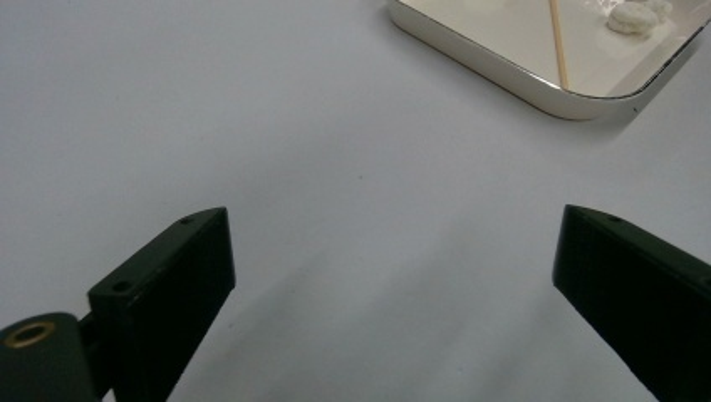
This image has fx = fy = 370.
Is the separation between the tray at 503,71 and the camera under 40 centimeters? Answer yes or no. yes
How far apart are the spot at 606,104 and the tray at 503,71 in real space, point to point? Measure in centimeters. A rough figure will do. about 5 centimeters
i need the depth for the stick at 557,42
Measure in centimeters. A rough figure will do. about 21 centimeters
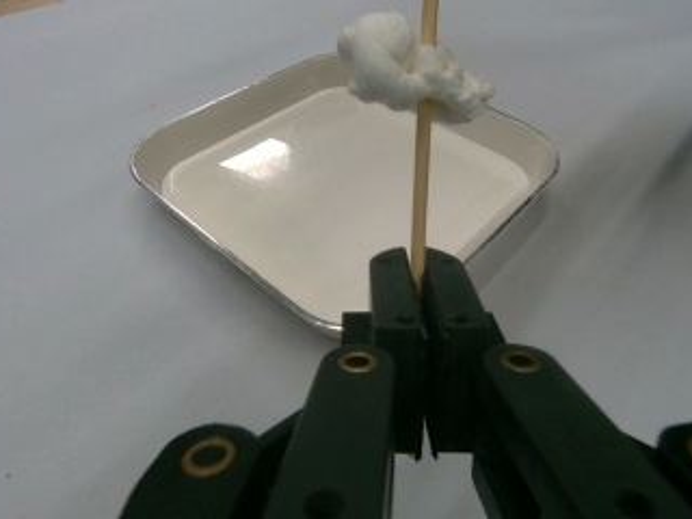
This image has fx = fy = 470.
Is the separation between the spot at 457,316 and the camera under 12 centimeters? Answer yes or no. yes
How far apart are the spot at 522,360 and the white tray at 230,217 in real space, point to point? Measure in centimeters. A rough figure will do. about 16 centimeters
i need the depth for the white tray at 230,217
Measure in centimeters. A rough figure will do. about 20 centimeters
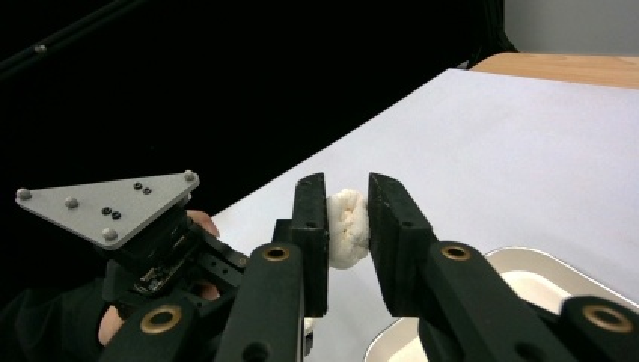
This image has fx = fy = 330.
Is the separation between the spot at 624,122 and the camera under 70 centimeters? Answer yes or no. yes
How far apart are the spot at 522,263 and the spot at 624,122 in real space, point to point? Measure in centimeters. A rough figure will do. about 19 centimeters
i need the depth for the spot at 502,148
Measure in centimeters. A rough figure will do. about 35 centimeters
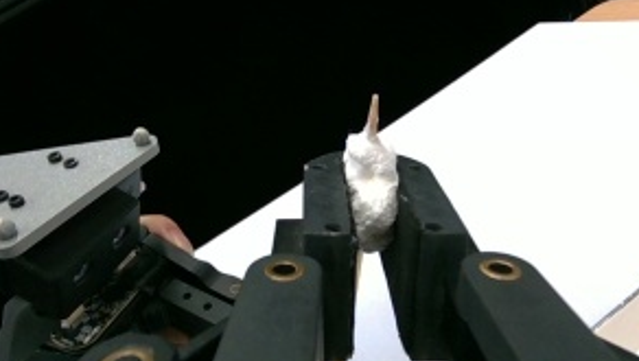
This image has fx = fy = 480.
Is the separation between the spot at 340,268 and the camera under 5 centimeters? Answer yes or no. no
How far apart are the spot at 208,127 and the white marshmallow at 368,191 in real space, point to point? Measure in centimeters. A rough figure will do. about 104 centimeters
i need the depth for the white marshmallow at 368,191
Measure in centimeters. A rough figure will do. about 10 centimeters
